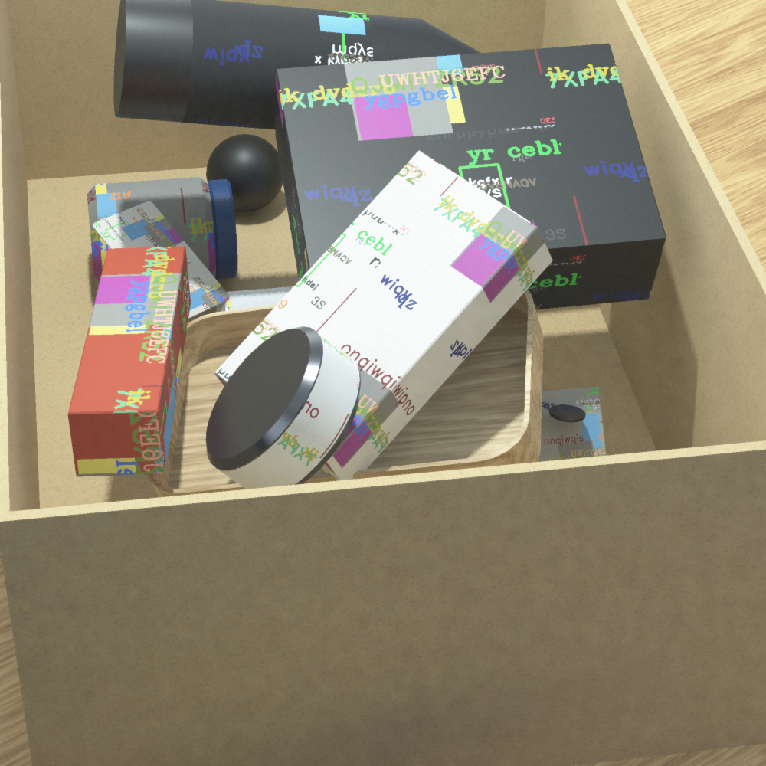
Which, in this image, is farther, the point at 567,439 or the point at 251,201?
the point at 251,201

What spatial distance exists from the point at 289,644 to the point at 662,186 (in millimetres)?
396

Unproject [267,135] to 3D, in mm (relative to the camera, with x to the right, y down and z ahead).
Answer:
(-87, -186, 1464)

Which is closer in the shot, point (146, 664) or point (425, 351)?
point (146, 664)

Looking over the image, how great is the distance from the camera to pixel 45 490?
3.931 feet

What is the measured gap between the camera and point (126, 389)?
3.301ft

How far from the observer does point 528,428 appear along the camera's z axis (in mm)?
1021

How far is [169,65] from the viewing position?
45.68 inches

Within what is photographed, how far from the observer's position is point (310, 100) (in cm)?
113.6

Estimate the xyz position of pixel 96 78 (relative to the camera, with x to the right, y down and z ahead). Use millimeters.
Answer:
(-207, -220, 1409)

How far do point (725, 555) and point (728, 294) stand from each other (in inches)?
6.83

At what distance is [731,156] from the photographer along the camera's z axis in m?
1.506

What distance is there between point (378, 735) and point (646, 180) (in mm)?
353

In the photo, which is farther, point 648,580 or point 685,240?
point 685,240

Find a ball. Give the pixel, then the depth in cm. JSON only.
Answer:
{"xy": [247, 171], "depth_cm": 139.1}

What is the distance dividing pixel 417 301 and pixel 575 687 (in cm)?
21.8

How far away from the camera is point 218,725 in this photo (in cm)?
98.0

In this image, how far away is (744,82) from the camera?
1.591m
